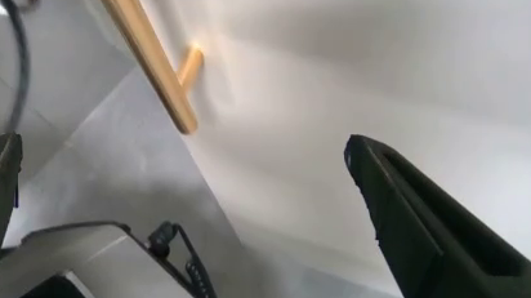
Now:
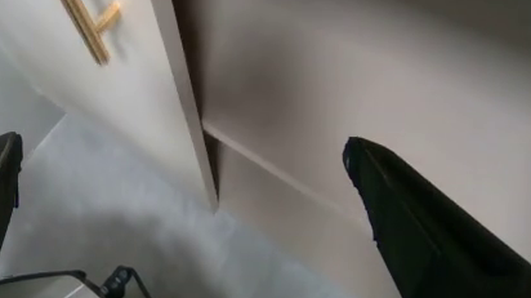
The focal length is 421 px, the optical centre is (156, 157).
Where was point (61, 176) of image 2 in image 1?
[126, 128]
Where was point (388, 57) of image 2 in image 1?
out of view
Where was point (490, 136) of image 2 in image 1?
out of view
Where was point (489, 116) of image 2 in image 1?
out of view
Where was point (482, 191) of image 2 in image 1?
out of view
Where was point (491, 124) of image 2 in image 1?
out of view
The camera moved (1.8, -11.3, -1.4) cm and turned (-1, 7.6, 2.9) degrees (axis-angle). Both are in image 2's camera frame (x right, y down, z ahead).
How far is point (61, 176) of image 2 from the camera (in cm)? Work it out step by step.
Same point in image 1: (126, 128)
Lens distortion: small
Without the rotation = (126, 128) rotated by (1, -7.6, -2.9) degrees = (67, 123)
Disparity in y = 123 − 176 = -53 px
Pixels from centre = 123 − 157 = -34 px
Depth = (focal length × move down − pixels from centre × move ahead) ÷ disparity = (421 × (-11.3) − (-34) × (-1.4)) ÷ (-53) = (-4757.3 − 47.6) ÷ (-53) = -4804.9 ÷ (-53) = 90.7 cm
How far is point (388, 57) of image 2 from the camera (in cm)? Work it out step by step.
Same point in image 1: out of view, so can't triangulate
Depth by eye ≈ 42.6 cm
